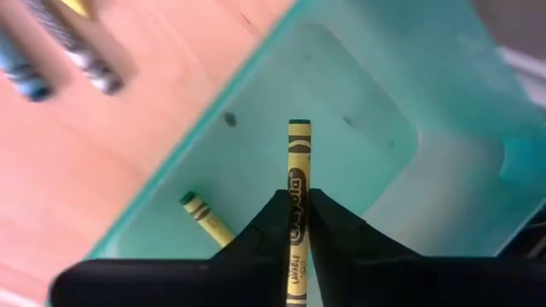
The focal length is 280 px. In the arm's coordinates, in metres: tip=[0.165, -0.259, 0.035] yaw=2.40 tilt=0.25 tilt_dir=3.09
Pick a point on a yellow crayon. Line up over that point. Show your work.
Yellow crayon: at (196, 207)
Going straight down, the gripper lands at: (276, 174)
Offset right in the image ≈ -0.044 m
Offset up in the image ≈ -0.014 m
Image right, in the arm's axes = (cos(yaw), sin(yaw)) = (cos(2.40), sin(2.40)) = (-0.737, 0.675)
Image up, in the arm's axes = (-sin(yaw), cos(yaw)) = (-0.675, -0.737)
Move = offset right × image right + offset up × image up = -0.044 × (-0.737, 0.675) + (-0.014) × (-0.675, -0.737) = (0.042, -0.019) m
New position = tip + move = (0.165, -0.259) + (0.042, -0.019) = (0.207, -0.278) m
Length of the move = √(0.042² + (-0.019)²) = 0.046 m
Lined up already (within 0.02 m)? 0.046 ≥ 0.02, so no
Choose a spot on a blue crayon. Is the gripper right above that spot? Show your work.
Blue crayon: at (21, 73)
Going straight down, the gripper lands at: (276, 174)
Offset right in the image ≈ -0.111 m
Offset up in the image ≈ 0.052 m
Image right, in the arm's axes = (cos(yaw), sin(yaw)) = (cos(2.40), sin(2.40)) = (-0.737, 0.675)
Image up, in the arm's axes = (-sin(yaw), cos(yaw)) = (-0.675, -0.737)
Move = offset right × image right + offset up × image up = -0.111 × (-0.737, 0.675) + 0.052 × (-0.675, -0.737) = (0.047, -0.113) m
New position = tip + move = (0.165, -0.259) + (0.047, -0.113) = (0.212, -0.372) m
Length of the move = √(0.047² + (-0.113)²) = 0.122 m
Lined up (within 0.02 m)? 0.122 ≥ 0.02, so no
